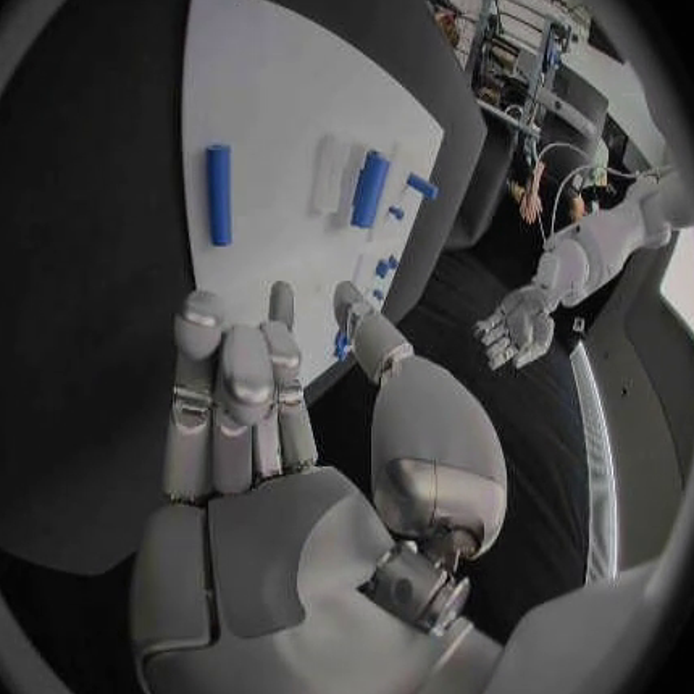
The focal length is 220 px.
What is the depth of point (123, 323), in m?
0.118
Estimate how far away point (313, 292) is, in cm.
26.0
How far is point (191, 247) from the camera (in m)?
0.128
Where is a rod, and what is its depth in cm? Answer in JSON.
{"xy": [220, 192], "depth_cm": 10.6}
